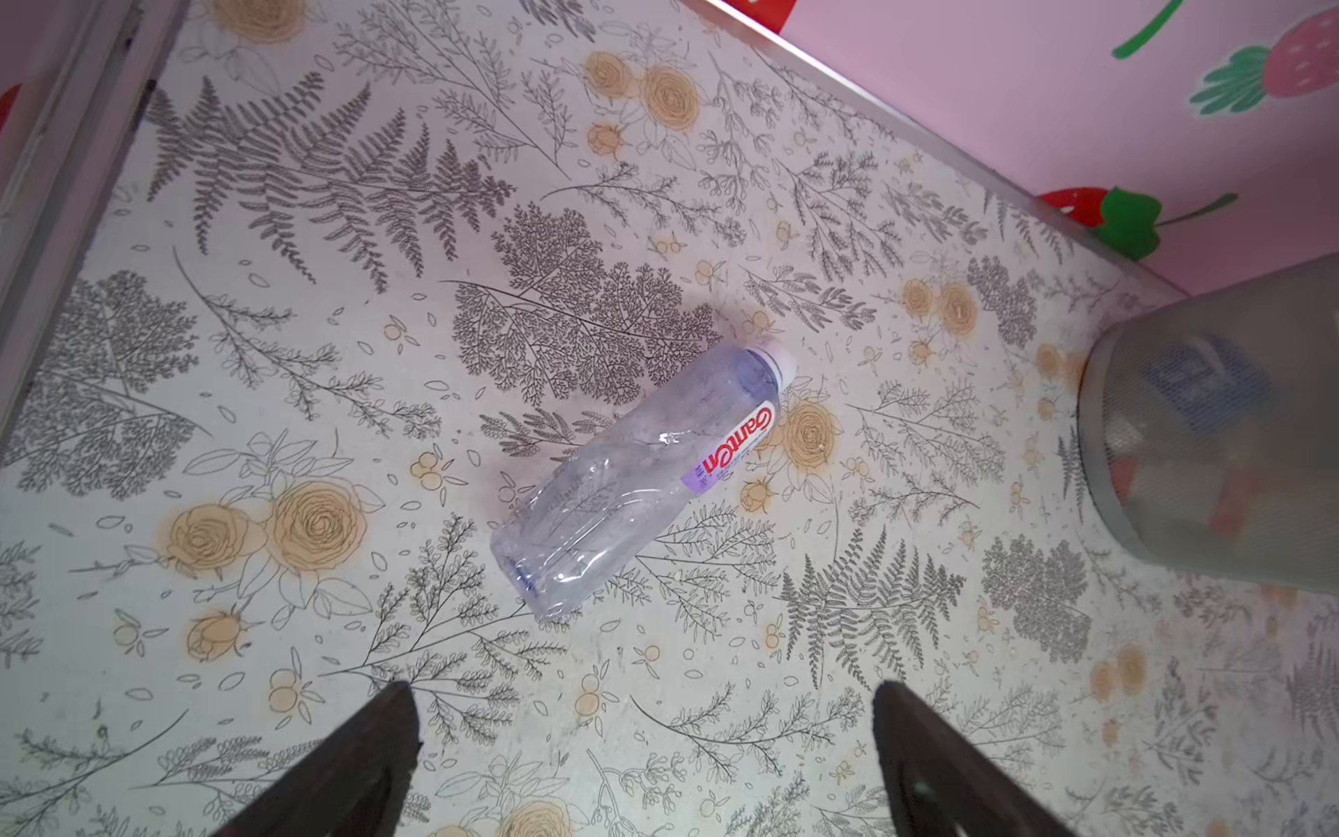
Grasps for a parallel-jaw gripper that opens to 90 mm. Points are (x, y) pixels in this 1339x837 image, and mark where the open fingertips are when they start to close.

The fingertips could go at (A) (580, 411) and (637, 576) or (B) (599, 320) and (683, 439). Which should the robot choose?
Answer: A

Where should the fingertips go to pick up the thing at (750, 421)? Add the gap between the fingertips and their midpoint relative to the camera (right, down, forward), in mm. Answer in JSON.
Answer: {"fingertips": [[614, 395], [695, 514]], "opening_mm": 75, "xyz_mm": [3, 8, 252]}

